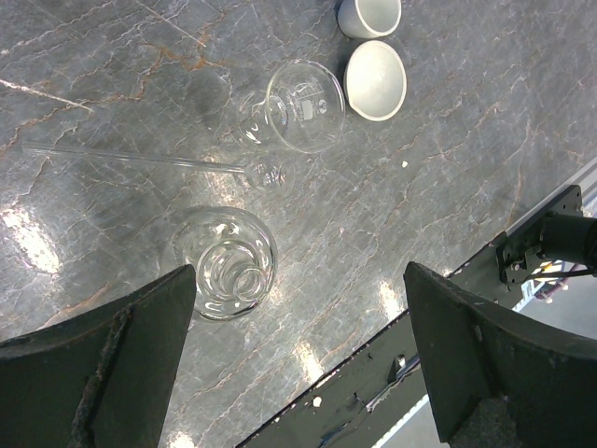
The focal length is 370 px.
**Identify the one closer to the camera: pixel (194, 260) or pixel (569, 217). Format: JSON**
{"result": "pixel (194, 260)"}

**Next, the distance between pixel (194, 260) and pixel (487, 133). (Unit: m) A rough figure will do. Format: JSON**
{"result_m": 0.36}

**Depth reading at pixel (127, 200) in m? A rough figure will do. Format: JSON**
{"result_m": 0.25}

